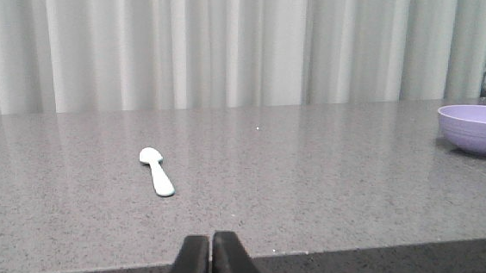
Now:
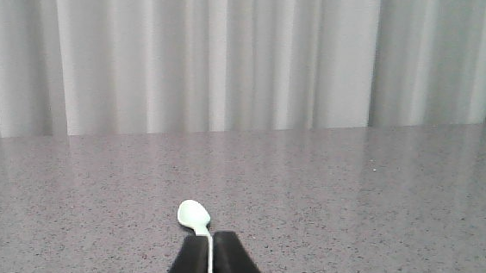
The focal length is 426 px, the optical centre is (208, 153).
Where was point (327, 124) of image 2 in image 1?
[271, 102]
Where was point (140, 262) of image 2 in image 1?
[110, 181]
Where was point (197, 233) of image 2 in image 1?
[152, 166]
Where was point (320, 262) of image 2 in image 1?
[231, 179]
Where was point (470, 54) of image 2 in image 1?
[385, 45]
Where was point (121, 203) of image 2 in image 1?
[99, 153]
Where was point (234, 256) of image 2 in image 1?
on the gripper
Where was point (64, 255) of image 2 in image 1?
[58, 179]
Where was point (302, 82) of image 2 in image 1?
[249, 68]
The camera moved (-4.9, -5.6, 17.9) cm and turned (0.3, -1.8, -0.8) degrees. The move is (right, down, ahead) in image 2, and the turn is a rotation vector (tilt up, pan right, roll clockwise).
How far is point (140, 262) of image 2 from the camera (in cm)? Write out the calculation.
Same point in image 1: (110, 181)
Lens distortion: small
Corrected for the turn = (110, 181) rotated by (-0.3, 1.8, 0.8) degrees = (124, 182)
Shift in y = 182 - 262 = -80 px
Pixels from centre = 182 - 153 = 29 px
Depth = (focal length × move down - pixels from centre × move ahead) / shift = (426 × (-5.6) - 29 × 17.9) / (-80) = (-2385.6 - 519.1) / (-80) = -2904.7 / (-80) = 36.3 cm
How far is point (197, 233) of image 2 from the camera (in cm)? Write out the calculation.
Same point in image 1: (152, 166)
Lens distortion: small
Corrected for the turn = (152, 166) rotated by (-0.3, 1.8, 0.8) degrees = (165, 167)
Shift in y = 167 - 233 = -66 px
Pixels from centre = 167 - 153 = 14 px
Depth = (focal length × move down - pixels from centre × move ahead) / shift = (426 × (-5.6) - 14 × 17.9) / (-66) = (-2385.6 - 250.6) / (-66) = -2636.2 / (-66) = 39.9 cm
